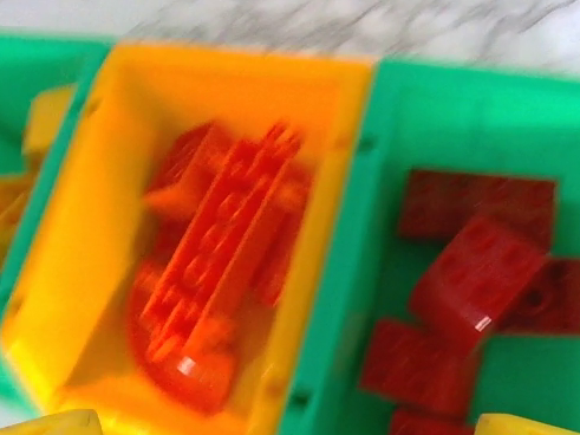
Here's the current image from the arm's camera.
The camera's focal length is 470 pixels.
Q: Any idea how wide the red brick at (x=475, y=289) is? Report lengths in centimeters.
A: It measures about 3.3 centimeters.
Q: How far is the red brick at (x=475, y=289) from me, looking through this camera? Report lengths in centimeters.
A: That's 17.6 centimeters.
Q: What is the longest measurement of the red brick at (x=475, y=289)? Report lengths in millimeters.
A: 50 millimeters.
